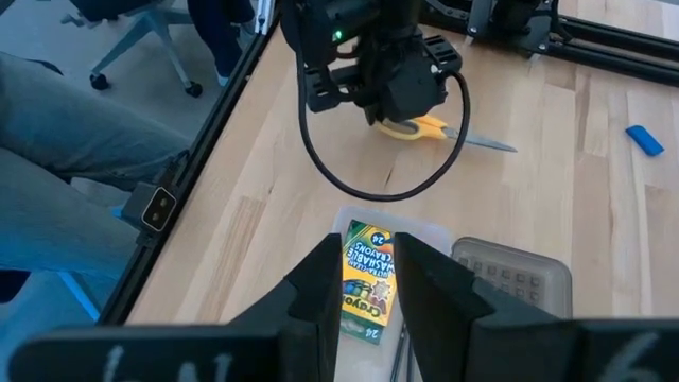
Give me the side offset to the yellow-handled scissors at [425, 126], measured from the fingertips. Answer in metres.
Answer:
Roughly 0.11 m to the right.
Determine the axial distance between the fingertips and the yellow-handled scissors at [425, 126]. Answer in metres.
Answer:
Around 0.37 m forward.
